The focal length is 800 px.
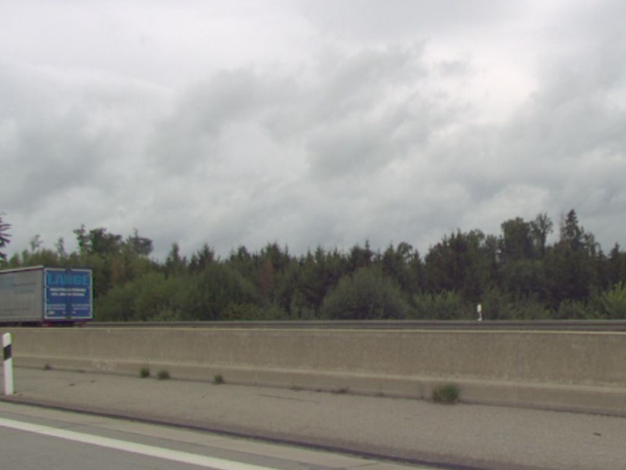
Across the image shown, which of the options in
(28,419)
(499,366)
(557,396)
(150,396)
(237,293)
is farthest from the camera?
(237,293)

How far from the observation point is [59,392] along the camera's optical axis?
14.9 m

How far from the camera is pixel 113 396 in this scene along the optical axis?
1378 cm

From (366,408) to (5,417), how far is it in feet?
18.1

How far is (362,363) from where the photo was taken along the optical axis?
445 inches

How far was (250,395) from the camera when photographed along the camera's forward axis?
1227cm

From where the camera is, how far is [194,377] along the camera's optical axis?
1413 centimetres

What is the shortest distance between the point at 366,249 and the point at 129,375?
61163 millimetres

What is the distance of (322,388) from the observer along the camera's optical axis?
38.5 feet

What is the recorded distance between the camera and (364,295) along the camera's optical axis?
63388 mm

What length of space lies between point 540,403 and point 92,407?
7226 millimetres

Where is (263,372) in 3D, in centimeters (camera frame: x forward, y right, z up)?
(1281, -77, -214)

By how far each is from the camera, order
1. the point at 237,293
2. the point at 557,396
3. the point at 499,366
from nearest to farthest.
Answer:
the point at 557,396 → the point at 499,366 → the point at 237,293

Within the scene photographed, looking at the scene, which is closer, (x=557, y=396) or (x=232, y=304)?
(x=557, y=396)

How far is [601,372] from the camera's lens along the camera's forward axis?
858 cm

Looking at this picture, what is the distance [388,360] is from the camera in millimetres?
10901

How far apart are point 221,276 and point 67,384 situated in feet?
210

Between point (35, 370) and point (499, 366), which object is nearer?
point (499, 366)

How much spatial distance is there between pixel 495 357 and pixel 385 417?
60.5 inches

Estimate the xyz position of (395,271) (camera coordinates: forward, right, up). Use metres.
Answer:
(75.55, 7.89, -3.35)

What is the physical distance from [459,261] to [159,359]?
65054mm

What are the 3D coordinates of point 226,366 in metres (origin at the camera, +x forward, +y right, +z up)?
(13.57, -1.41, -2.14)
